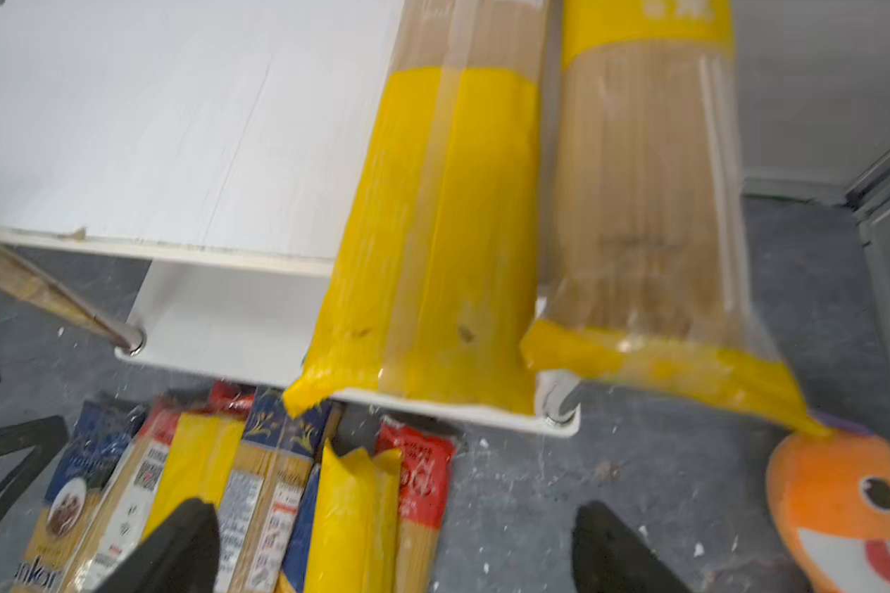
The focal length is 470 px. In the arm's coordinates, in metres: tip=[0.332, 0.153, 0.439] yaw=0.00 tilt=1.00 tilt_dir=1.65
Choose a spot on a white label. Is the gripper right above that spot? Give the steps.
White label: pixel (284, 506)
Going straight down, the gripper lands at: (441, 537)
Offset right in the image ≈ -0.142 m
Offset up in the image ≈ 0.023 m
Image right, in the arm's axes = (cos(yaw), sin(yaw)) = (cos(0.00), sin(0.00)) = (1.000, 0.000)
Image up, in the arm's axes = (-sin(yaw), cos(yaw)) = (0.000, 1.000)
Move = offset right × image right + offset up × image up = -0.142 × (1.000, 0.000) + 0.023 × (0.000, 1.000) = (-0.142, 0.023) m
Target = tip + move = (0.332, 0.153) + (-0.142, 0.023) = (0.190, 0.176) m
Distance to move = √((-0.142)² + 0.023²) = 0.144 m
Lined up (within 0.02 m)? 0.144 ≥ 0.02, so no
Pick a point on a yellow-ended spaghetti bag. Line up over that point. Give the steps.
Yellow-ended spaghetti bag: pixel (430, 301)
Going straight down, the gripper lands at: (441, 537)
Offset right in the image ≈ 0.008 m, after correcting for the viewing angle (in raw pixels, the point is left of the landing spot)
Offset up in the image ≈ 0.068 m
Image right, in the arm's axes = (cos(yaw), sin(yaw)) = (cos(0.00), sin(0.00)) = (1.000, 0.000)
Image up, in the arm's axes = (-sin(yaw), cos(yaw)) = (0.000, 1.000)
Move = offset right × image right + offset up × image up = 0.008 × (1.000, 0.000) + 0.068 × (0.000, 1.000) = (0.008, 0.068) m
Target = tip + move = (0.332, 0.153) + (0.008, 0.068) = (0.340, 0.221) m
Distance to move = √(0.008² + 0.068²) = 0.068 m
Lined up before the move (within 0.02 m)? 0.068 ≥ 0.02, so no
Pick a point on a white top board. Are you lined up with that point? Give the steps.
White top board: pixel (153, 119)
Going straight down, the gripper lands at: (441, 537)
Offset right in the image ≈ -0.151 m
Offset up in the image ≈ 0.200 m
Image right, in the arm's axes = (cos(yaw), sin(yaw)) = (cos(0.00), sin(0.00)) = (1.000, 0.000)
Image up, in the arm's axes = (-sin(yaw), cos(yaw)) = (0.000, 1.000)
Move = offset right × image right + offset up × image up = -0.151 × (1.000, 0.000) + 0.200 × (0.000, 1.000) = (-0.151, 0.200) m
Target = tip + move = (0.332, 0.153) + (-0.151, 0.200) = (0.181, 0.353) m
Distance to move = √((-0.151)² + 0.200²) = 0.251 m
Lined up (within 0.02 m)? 0.251 ≥ 0.02, so no
